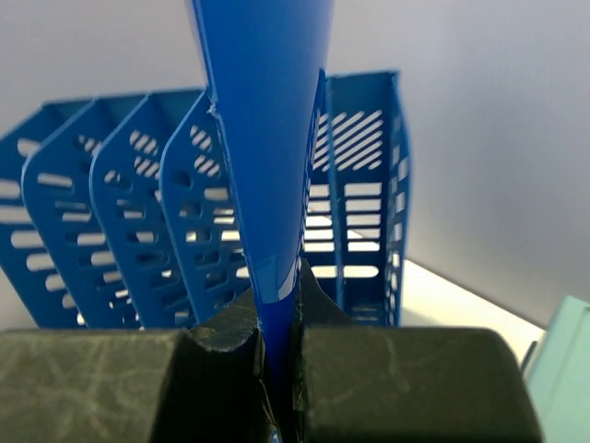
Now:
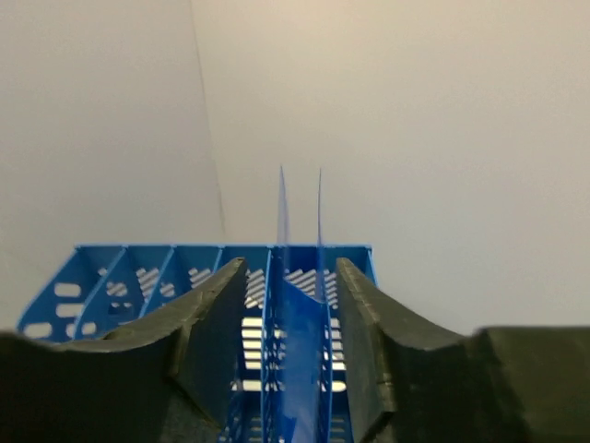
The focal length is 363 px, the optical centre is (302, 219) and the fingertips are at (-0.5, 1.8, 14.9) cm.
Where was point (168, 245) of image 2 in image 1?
[143, 94]
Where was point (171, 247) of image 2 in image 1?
[145, 95]
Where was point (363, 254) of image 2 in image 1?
[387, 83]
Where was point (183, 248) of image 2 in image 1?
[160, 95]
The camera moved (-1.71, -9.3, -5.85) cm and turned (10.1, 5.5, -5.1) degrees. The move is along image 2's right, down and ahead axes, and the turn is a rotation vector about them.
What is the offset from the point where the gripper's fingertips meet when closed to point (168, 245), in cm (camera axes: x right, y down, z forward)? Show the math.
In image 1: (143, 94)
Lens distortion: small
With the camera's turn undone = (143, 94) rotated by (-10.1, -5.5, 5.1) degrees = (118, 143)
Disparity in y = 143 - 245 = -102 px
Pixels from centre = 143 - 219 = -76 px
Depth = (focal length * move down - pixels from centre * move ahead) / disparity = (363 * (-9.3) - (-76) * (-5.85)) / (-102) = (-3375.9 - 444.6) / (-102) = -3820.5 / (-102) = 37.5 cm
Right of the camera ~ -14.0 cm
Down from the camera ~ 2.7 cm
Offset = (right, down, depth) - fingertips = (-14.0, 2.7, 37.5) - (-0.5, 1.8, 14.9) = (-13.5, 0.9, 22.6) cm
Between the fingers? no
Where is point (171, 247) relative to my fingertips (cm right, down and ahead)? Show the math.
In image 1: (145, 95)
Lens distortion: small
With the camera's turn undone = (145, 95) rotated by (-10.1, -5.5, 5.1) degrees = (119, 144)
Disparity in y = 144 - 247 = -103 px
Pixels from centre = 144 - 219 = -75 px
Depth = (focal length * move down - pixels from centre * move ahead) / disparity = (363 * (-9.3) - (-75) * (-5.85)) / (-103) = (-3375.9 - 438.75) / (-103) = -3814.65 / (-103) = 37.0 cm
Right of the camera = (x - centre x) * depth / focal length = (171 - 302) * 37.0 / 363 = -13.4 cm
Down from the camera = (y - centre y) * depth / focal length = (247 - 219) * 37.0 / 363 = 2.9 cm
Offset = (right, down, depth) - fingertips = (-13.4, 2.9, 37.0) - (-0.5, 1.8, 14.9) = (-12.9, 1.1, 22.1) cm
Between the fingers? no
